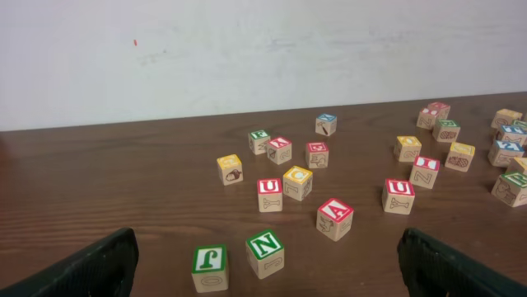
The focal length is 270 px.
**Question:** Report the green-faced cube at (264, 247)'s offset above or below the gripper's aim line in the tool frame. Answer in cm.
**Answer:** Down by 12.8 cm

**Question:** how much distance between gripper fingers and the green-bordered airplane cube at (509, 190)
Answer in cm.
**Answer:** 38.4 cm

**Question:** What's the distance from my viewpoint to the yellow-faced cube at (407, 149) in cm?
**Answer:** 41.1 cm

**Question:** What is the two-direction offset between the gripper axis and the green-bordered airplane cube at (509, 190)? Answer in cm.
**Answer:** Right by 30.3 cm, down by 12.0 cm

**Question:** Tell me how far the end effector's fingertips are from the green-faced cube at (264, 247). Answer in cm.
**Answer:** 17.6 cm

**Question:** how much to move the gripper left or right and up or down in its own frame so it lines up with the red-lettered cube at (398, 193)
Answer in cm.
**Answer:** Right by 15.8 cm, down by 11.5 cm

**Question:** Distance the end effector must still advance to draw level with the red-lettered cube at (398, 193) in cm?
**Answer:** 19.1 cm

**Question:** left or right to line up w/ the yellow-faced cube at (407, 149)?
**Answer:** Right

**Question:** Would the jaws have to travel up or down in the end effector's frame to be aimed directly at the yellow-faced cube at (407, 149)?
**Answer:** Down

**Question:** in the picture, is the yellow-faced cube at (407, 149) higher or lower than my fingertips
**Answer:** Higher

